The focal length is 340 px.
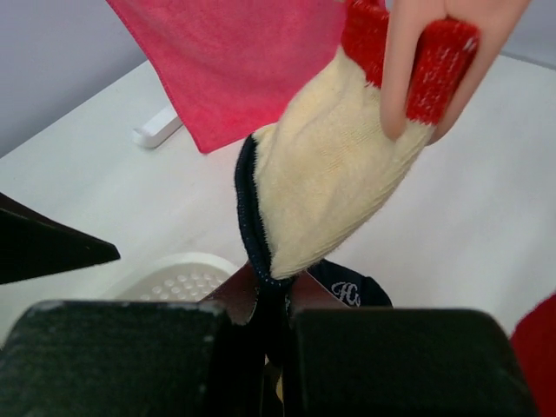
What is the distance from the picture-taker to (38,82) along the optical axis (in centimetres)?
55.0

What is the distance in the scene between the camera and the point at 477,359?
3.1cm

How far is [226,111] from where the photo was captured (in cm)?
45.5

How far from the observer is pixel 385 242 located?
34.8 cm

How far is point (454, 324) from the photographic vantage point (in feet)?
0.108

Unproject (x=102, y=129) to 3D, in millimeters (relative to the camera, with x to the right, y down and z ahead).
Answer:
(-278, -125, 533)

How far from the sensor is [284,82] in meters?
0.439

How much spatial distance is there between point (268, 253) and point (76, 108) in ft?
2.045

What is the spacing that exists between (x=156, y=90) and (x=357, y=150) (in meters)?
0.552

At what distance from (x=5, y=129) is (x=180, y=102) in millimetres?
345

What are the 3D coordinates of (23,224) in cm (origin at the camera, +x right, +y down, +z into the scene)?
(-14.6, 0.9, 19.2)

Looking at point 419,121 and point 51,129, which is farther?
point 51,129

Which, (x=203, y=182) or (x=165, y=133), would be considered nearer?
(x=203, y=182)

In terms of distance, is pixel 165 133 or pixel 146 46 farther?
pixel 165 133

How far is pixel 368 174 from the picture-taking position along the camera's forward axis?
0.090 meters

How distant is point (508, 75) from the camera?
0.446 metres

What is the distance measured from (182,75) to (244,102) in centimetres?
8.5

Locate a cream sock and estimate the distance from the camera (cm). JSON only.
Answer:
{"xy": [330, 173], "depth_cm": 9.5}
